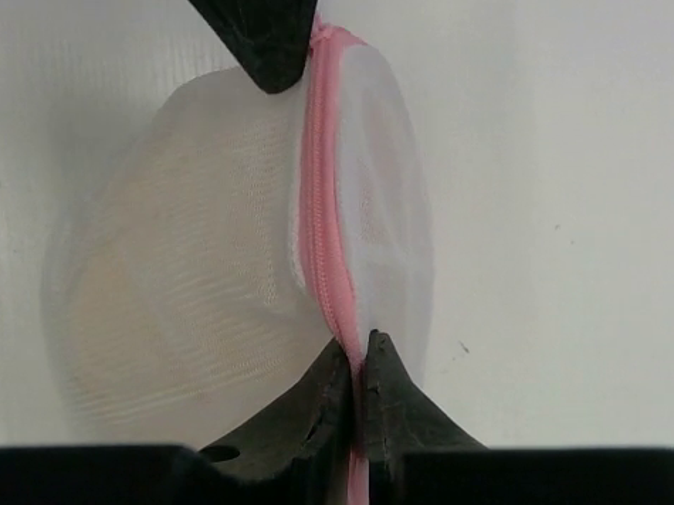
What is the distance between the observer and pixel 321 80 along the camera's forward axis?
156mm

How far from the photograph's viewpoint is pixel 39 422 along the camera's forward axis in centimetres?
25.4

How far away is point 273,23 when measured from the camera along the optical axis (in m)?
0.154

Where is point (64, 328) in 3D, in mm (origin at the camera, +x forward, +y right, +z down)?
(261, -123, 35)

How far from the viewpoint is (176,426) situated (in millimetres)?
253

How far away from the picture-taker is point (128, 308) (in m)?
0.260

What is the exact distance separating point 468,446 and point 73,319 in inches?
9.13

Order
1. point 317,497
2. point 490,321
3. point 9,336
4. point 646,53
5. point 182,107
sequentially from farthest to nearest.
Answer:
point 646,53
point 490,321
point 182,107
point 9,336
point 317,497

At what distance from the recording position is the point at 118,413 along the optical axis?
0.259m

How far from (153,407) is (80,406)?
0.034 metres

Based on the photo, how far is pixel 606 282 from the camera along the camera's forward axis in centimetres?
34.8

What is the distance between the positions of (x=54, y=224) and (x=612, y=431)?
0.335 m

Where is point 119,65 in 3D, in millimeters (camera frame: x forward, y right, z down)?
(282, -104, -90)

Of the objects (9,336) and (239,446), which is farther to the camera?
(9,336)

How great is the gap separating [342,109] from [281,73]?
2.4 cm

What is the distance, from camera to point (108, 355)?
261mm

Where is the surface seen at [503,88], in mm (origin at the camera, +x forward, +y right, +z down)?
(343, 103, -101)

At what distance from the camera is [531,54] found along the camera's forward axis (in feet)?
1.154

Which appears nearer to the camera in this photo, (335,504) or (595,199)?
(335,504)

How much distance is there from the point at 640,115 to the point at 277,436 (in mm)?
382

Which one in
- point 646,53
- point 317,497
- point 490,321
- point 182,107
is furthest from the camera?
point 646,53

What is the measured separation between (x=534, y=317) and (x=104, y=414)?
0.239 meters

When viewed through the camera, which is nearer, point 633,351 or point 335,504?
point 335,504
